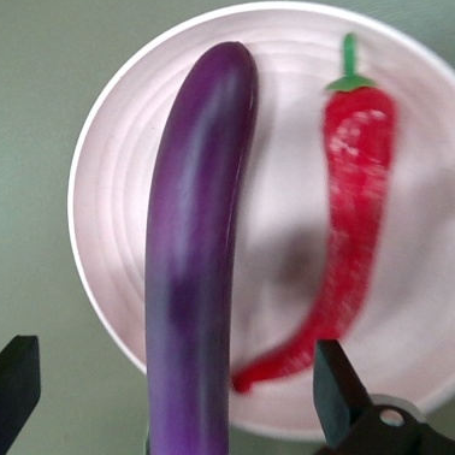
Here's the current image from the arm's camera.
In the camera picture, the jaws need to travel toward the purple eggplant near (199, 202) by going up.
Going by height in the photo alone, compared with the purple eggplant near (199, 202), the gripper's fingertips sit lower.
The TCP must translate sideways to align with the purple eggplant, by 0.7cm right.
